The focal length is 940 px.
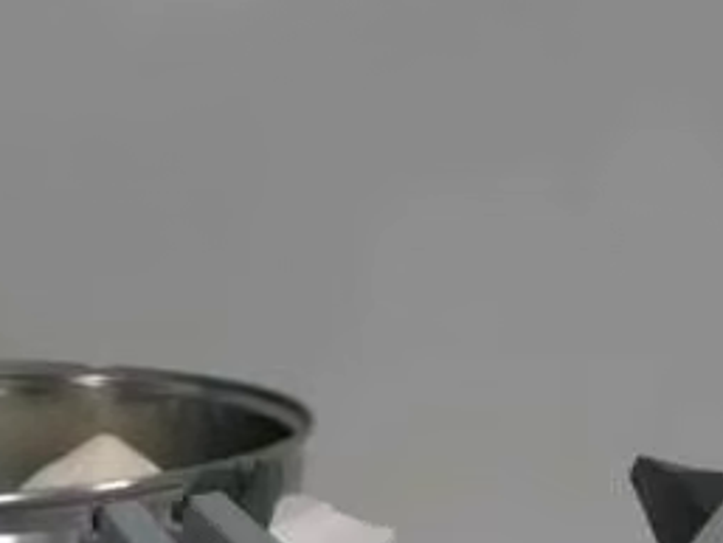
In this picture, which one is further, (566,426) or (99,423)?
(566,426)

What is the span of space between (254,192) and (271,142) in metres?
0.040

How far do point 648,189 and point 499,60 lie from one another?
13.4 centimetres

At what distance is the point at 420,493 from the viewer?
651 millimetres

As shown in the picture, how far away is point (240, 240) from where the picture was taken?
705mm

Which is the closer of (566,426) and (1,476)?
(1,476)

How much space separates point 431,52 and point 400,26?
0.099 ft

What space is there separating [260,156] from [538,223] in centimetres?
21.6

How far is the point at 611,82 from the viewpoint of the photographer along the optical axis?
59.7cm

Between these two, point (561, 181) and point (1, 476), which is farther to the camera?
point (561, 181)

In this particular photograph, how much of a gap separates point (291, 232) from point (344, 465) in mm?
173

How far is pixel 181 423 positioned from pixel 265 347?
0.236 meters

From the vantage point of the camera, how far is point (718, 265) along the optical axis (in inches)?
22.54

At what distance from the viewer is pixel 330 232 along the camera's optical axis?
67.6cm

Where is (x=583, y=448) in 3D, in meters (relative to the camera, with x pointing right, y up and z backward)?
(0.147, -0.116, -0.606)

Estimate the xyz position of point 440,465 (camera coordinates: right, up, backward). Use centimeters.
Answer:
(5.5, -13.4, -64.5)

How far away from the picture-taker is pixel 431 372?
64.7 cm

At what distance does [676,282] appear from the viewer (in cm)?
58.3

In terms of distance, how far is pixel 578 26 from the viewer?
0.605m

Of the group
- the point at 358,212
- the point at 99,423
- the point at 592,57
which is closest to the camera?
the point at 99,423

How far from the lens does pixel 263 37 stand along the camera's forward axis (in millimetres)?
696

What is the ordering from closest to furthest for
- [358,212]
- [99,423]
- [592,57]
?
[99,423] < [592,57] < [358,212]

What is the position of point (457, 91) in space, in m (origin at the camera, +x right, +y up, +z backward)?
(0.067, 0.124, -0.639)
